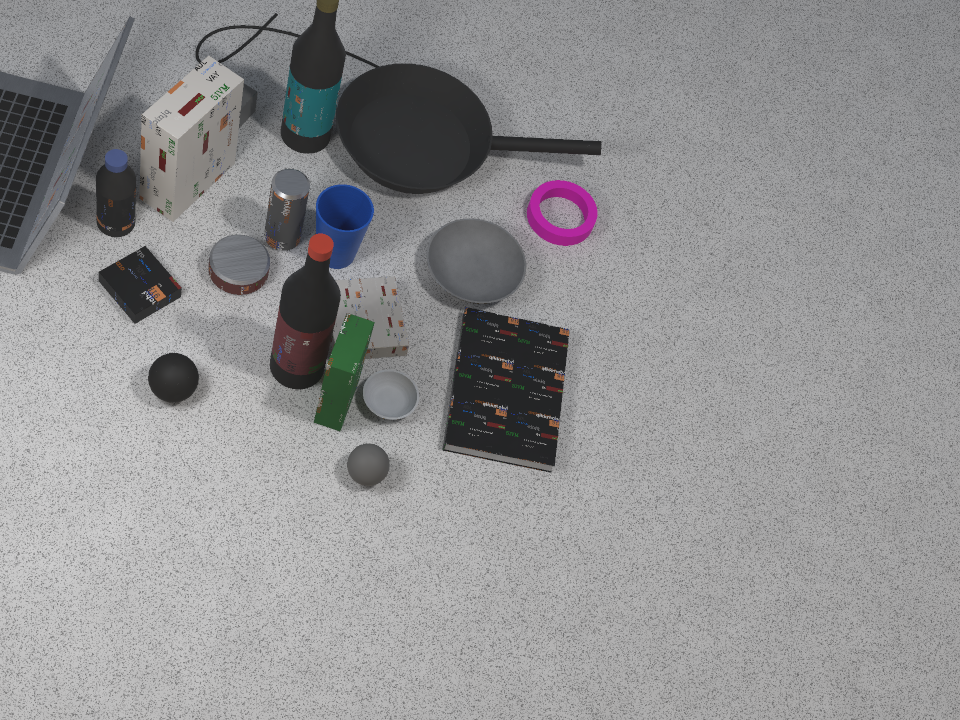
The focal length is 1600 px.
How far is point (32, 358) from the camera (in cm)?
213.9
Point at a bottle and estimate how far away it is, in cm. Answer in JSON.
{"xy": [116, 195], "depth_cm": 217.5}
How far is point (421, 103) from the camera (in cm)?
248.8
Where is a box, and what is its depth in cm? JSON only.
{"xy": [343, 371], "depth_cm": 204.2}
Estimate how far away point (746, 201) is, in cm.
252.3
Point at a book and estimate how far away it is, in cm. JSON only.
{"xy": [507, 390], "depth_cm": 223.5}
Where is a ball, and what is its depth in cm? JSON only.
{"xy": [368, 464], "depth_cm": 209.7}
